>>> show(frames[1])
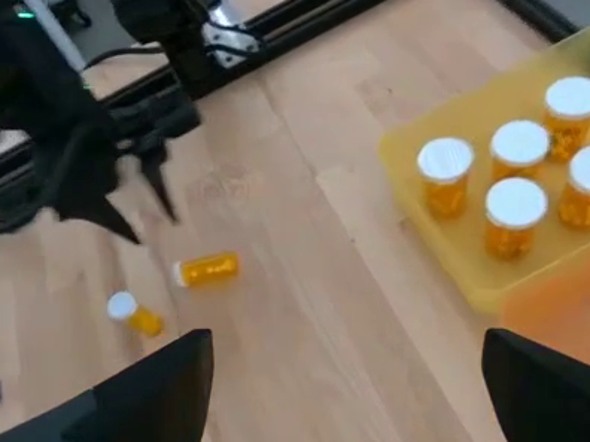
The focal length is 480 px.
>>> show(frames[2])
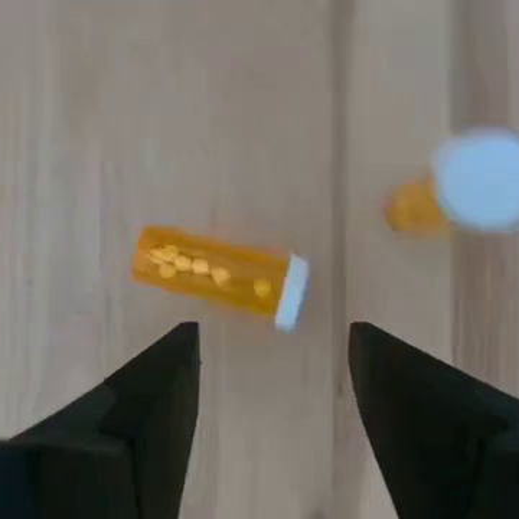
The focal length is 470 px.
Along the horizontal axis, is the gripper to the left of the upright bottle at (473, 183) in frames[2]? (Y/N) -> Y
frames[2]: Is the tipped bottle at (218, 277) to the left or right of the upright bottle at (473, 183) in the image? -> Left
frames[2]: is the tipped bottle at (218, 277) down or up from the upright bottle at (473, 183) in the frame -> Down
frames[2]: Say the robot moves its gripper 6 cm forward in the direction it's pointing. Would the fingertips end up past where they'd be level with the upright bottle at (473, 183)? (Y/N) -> Y
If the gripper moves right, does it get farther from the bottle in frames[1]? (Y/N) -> Y
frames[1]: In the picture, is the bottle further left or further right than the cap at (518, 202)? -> Left
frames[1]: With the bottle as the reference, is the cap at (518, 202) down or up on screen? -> Up
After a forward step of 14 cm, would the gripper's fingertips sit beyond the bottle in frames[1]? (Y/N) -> N
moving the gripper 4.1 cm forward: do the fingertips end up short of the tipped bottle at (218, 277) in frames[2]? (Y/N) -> Y
